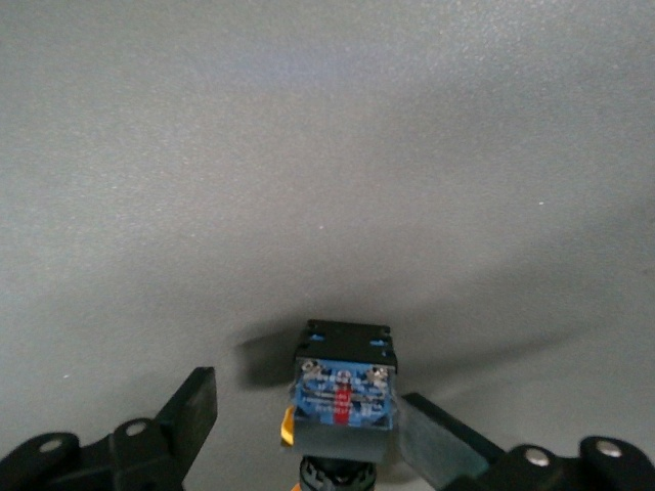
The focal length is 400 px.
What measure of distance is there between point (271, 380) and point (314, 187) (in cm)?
8.2

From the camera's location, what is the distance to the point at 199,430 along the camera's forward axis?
0.14m

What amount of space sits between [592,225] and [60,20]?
19.8cm

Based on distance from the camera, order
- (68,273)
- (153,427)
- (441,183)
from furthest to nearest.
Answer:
(68,273) → (441,183) → (153,427)

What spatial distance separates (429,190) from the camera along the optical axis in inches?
5.51

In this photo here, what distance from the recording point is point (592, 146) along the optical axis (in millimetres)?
132

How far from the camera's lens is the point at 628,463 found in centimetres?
9.1

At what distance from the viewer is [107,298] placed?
161 mm

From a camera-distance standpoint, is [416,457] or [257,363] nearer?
[416,457]

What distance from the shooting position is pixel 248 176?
0.14 metres

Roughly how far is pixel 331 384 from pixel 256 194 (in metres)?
0.07

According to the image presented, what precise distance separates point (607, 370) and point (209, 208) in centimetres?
16.5

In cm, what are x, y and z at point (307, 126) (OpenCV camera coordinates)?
(-0.8, -4.2, 13.8)

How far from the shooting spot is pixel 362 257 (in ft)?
0.49

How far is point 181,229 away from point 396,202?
0.267ft

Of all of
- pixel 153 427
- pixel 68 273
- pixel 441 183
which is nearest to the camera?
pixel 153 427

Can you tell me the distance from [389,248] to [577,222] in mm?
67

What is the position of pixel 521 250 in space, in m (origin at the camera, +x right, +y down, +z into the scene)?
(0.069, 0.001, 0.143)

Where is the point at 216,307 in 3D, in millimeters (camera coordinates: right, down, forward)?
(-45, 24, 158)

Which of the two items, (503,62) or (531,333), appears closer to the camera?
(503,62)

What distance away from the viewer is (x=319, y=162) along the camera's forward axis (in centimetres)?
14.0

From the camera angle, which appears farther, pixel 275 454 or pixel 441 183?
pixel 275 454

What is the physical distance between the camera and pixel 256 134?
0.14 meters
